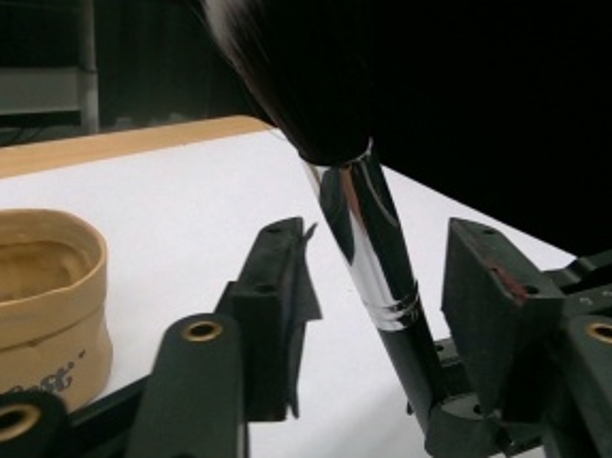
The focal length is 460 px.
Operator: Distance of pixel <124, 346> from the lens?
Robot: ~25.9 cm
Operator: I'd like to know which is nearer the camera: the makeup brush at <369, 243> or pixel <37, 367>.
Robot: The makeup brush at <369, 243>
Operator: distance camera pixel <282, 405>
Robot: ~8.0 cm
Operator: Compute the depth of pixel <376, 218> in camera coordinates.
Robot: ~8.2 cm
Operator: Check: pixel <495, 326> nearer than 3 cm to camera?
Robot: No
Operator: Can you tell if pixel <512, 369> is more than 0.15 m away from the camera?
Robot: No
